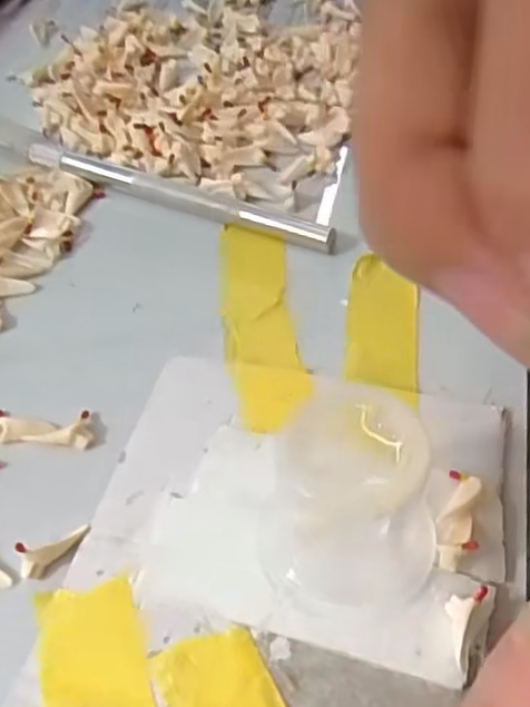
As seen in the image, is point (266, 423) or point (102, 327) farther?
point (102, 327)

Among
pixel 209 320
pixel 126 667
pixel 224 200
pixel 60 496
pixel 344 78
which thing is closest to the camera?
pixel 126 667

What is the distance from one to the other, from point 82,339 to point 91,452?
1.64 inches

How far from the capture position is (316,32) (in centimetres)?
30.5

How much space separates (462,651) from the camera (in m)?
0.127

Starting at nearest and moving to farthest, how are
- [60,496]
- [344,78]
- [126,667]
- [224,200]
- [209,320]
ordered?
[126,667] < [60,496] < [209,320] < [224,200] < [344,78]

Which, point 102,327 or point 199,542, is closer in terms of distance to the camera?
point 199,542

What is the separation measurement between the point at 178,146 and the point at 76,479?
0.410 feet

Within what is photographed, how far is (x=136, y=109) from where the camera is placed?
0.886 ft

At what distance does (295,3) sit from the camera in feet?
1.098

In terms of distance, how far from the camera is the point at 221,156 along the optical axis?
0.818ft

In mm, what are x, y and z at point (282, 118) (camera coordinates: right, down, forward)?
(7, -82, 262)

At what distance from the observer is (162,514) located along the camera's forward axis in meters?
0.158

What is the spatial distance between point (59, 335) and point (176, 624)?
0.098 m

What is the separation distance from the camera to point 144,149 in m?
0.253

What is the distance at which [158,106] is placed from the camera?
0.270m

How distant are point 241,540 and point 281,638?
0.023 m

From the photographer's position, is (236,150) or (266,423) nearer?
(266,423)

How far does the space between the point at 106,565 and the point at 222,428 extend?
42 millimetres

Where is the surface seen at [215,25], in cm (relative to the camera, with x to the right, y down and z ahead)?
(-1.9, -13.7, 32.0)

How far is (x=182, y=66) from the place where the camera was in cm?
30.2

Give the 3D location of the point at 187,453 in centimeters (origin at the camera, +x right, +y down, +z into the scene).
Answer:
(-1.8, 2.5, 17.0)

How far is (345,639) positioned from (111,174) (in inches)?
6.76
